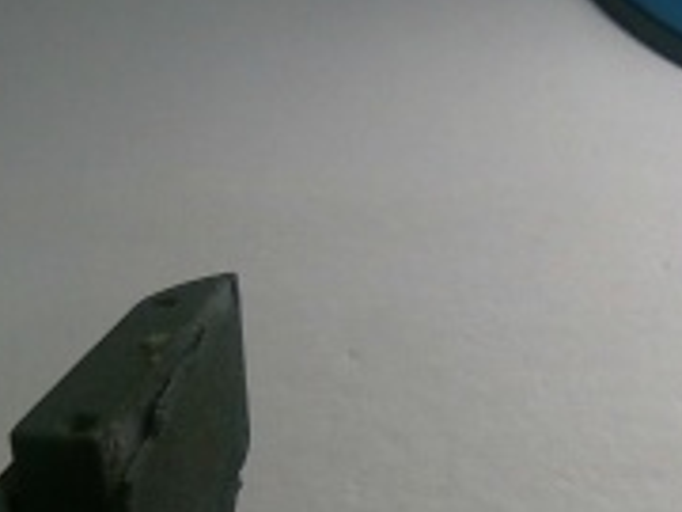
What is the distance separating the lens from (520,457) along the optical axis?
14.3cm

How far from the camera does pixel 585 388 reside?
152mm

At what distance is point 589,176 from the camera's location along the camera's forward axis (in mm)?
187

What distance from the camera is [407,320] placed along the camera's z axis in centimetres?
16.0

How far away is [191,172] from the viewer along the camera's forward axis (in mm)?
181

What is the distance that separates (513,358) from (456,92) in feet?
0.247

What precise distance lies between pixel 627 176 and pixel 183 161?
10.0cm

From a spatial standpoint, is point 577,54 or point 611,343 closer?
point 611,343

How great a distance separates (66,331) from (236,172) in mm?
49

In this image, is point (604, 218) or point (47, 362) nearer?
point (47, 362)

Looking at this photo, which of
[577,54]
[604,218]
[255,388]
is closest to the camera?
[255,388]

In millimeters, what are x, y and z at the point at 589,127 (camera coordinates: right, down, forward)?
(61, -31, 198)

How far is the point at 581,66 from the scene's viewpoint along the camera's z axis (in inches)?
8.33

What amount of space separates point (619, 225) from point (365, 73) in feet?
0.234

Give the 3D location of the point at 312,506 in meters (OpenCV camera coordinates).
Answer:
(-0.004, 0.042, 0.137)

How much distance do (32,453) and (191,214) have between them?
111mm

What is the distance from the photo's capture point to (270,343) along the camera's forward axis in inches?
6.14

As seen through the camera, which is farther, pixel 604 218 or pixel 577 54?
pixel 577 54

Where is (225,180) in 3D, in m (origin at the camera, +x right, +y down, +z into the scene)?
(-0.024, -0.016, 0.180)

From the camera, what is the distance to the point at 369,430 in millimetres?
146

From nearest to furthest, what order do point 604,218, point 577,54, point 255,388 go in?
point 255,388
point 604,218
point 577,54

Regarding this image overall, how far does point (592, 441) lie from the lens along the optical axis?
14.5 centimetres
